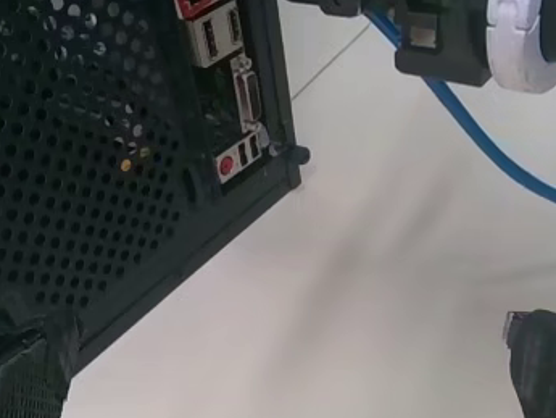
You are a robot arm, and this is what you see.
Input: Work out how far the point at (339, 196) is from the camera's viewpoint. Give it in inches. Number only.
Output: 13.2
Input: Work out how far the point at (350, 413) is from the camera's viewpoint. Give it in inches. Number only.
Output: 9.0
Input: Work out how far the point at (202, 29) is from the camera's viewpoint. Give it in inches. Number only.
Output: 10.4
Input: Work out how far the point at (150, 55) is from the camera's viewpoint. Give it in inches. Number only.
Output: 9.7
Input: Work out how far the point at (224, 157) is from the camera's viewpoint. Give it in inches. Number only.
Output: 11.6
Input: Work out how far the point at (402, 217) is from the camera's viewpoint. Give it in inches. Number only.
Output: 12.4
